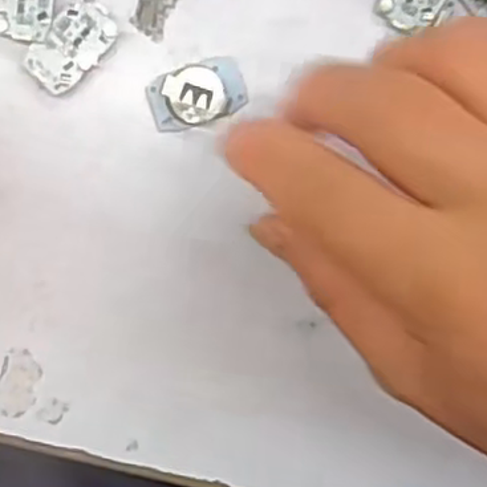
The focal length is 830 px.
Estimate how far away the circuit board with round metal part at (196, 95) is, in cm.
26.1
